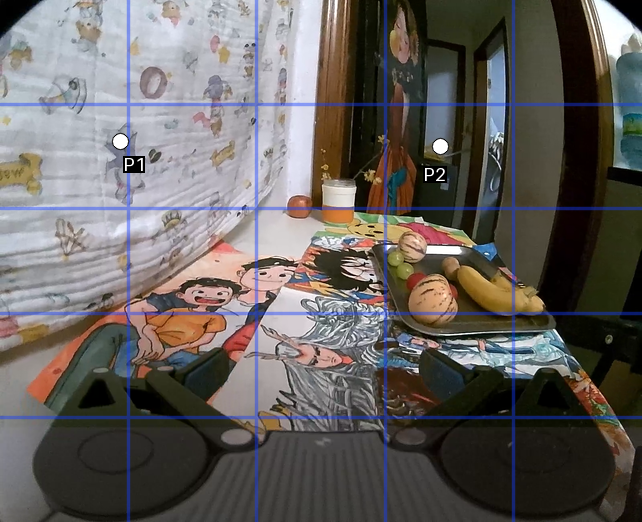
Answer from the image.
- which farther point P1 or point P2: Point P2.
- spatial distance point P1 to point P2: 2348 millimeters.
